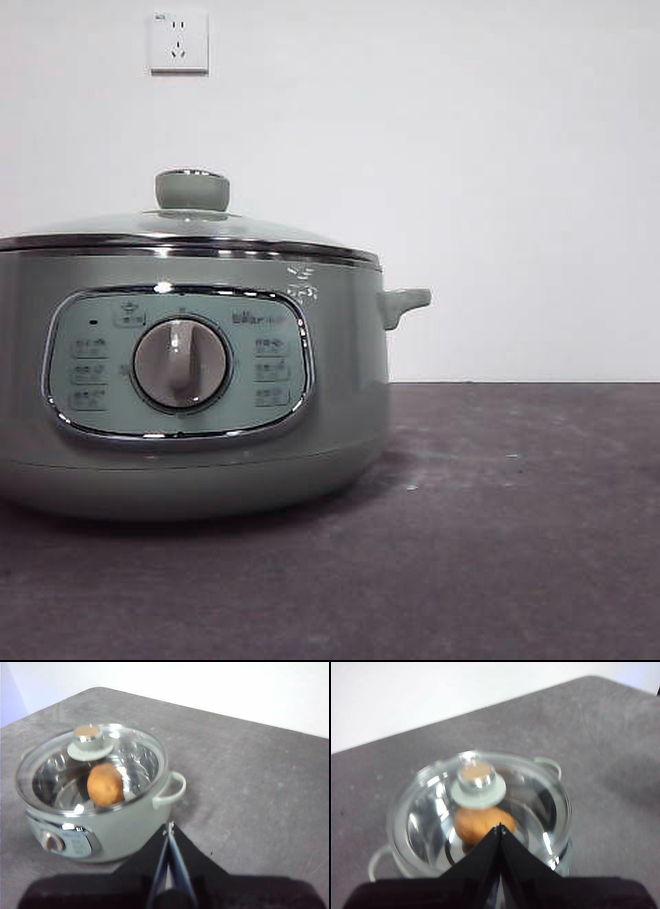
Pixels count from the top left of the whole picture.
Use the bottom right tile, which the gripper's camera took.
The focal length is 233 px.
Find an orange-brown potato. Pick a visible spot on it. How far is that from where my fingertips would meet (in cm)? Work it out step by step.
Where the fingertips would meet: pixel (499, 832), depth ≈ 13.3 cm
Orange-brown potato: pixel (484, 823), depth ≈ 34.6 cm
Ahead = object depth - fingertip depth = 34.6 - 13.3 = 21.3 cm
Right of the fingertips ≈ -2.2 cm
Down from the fingertips ≈ 2.9 cm
Straight-line distance = √(ahead² + right² + down²) = √(21.3² + (-2.2)² + 2.9²) = 21.6 cm
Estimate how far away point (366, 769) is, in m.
0.624
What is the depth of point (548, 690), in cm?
93.2
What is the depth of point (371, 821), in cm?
48.9
